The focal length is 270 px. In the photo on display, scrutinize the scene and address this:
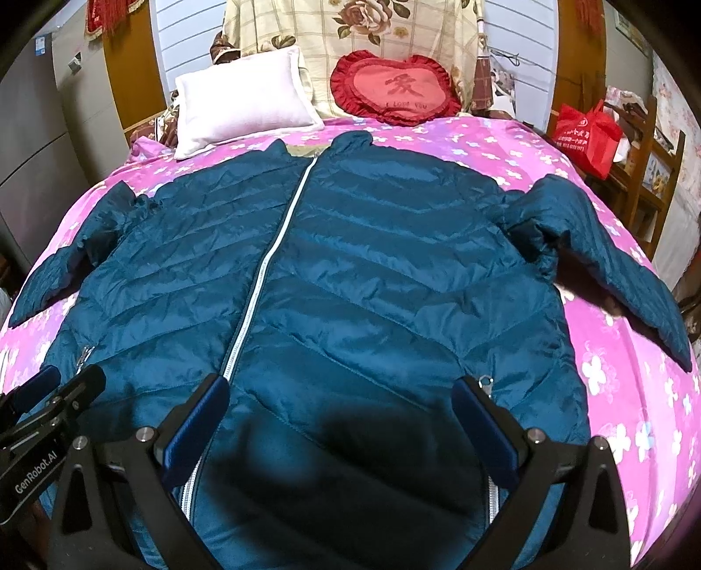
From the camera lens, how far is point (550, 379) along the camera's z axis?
5.51 inches

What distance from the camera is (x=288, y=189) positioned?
33.0cm

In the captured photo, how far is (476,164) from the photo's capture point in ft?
1.406

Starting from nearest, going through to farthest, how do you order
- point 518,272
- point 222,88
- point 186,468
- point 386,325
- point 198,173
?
point 186,468
point 386,325
point 518,272
point 198,173
point 222,88

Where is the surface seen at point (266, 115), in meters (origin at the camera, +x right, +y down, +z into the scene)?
(-0.195, -0.496, 0.582)

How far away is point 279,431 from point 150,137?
1.054 m

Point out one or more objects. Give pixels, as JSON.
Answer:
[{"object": "red bag", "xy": [587, 131]}]

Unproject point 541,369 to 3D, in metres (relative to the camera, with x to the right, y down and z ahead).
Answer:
(0.143, 0.050, 0.145)

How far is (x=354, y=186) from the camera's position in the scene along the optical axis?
321mm

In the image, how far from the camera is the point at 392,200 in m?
0.296

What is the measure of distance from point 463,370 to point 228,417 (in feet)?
0.490

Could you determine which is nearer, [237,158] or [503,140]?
[237,158]

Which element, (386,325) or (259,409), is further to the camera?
(386,325)

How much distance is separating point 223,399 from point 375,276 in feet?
0.466

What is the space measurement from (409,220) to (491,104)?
34.05 inches

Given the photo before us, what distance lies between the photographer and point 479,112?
673mm

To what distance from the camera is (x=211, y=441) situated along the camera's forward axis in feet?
0.423

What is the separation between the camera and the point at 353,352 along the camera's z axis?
0.534 feet
